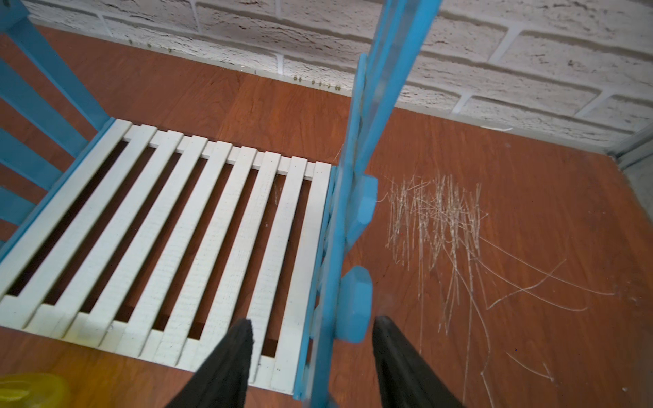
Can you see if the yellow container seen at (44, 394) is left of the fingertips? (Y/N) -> Y
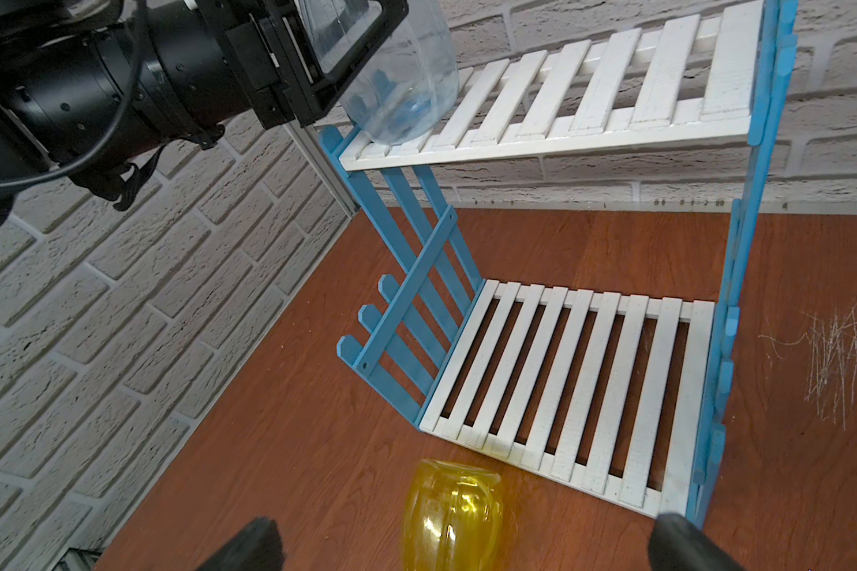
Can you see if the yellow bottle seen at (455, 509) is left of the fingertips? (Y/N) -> Y
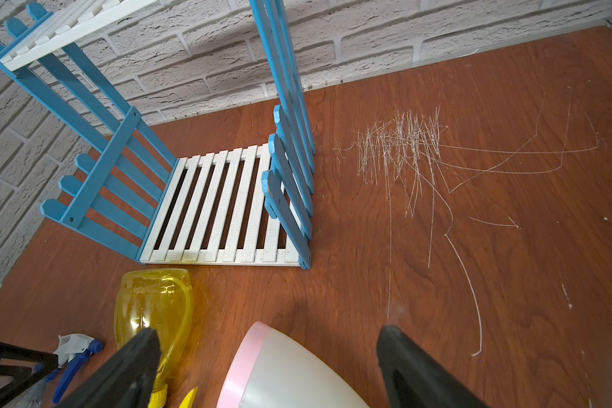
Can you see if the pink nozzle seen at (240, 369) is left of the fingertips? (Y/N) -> Y
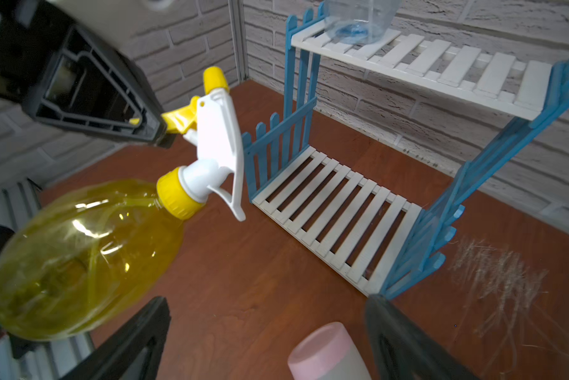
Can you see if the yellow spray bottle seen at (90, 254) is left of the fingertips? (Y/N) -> Y
